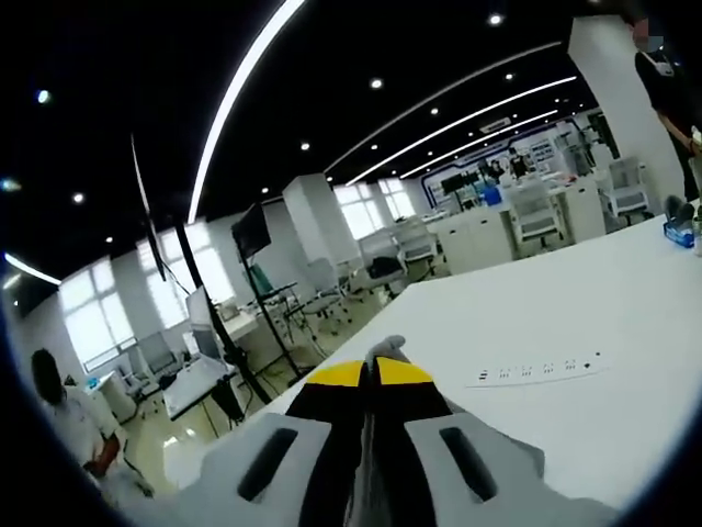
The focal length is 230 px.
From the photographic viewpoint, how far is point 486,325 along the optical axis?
50.8 cm

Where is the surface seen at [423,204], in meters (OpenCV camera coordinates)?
(1.534, -1.282, 5.552)

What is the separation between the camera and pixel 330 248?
436.3cm

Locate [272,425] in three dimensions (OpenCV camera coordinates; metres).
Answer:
(-0.027, 0.051, 0.052)

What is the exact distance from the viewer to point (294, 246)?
5.02m

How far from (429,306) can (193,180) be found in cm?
369.2

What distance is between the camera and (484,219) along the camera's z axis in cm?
232.5

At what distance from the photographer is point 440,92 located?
293.7cm

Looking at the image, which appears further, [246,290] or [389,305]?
[246,290]

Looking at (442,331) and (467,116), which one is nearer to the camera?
(442,331)

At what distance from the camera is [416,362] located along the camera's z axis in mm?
503

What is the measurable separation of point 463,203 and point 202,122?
527.5 centimetres

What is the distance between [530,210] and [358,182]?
4097mm

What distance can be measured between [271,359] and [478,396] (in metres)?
3.27

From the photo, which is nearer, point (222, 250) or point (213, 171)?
point (213, 171)

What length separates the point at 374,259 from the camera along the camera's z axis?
2775 mm

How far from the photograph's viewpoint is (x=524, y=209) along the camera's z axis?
2.07 m

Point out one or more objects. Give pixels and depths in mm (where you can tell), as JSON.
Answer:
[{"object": "power strip", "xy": [538, 370], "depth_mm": 282}, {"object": "white worktop", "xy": [570, 318]}]
